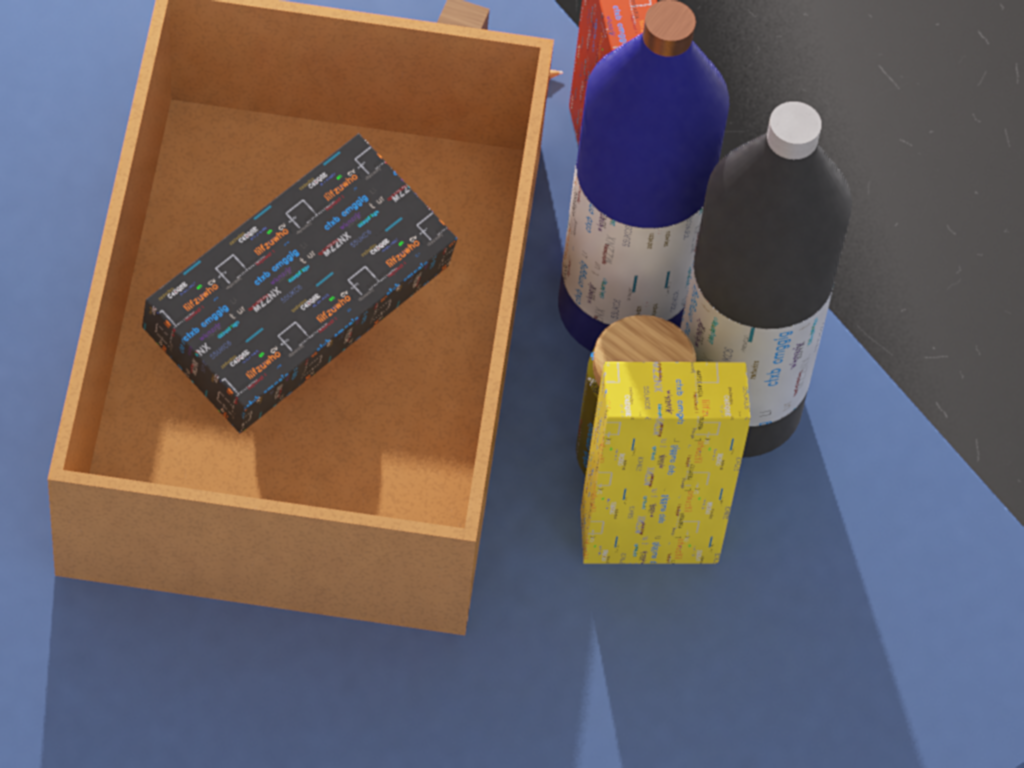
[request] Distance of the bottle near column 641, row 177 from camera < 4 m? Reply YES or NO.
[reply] YES
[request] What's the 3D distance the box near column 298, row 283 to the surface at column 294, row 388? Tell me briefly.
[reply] The distance is about 0.07 m.
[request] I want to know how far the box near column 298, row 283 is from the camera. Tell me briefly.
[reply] Approximately 2.41 m.
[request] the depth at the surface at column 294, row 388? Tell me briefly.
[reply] Looks like 2.43 m.
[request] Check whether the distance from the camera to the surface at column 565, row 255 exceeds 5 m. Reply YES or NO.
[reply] NO
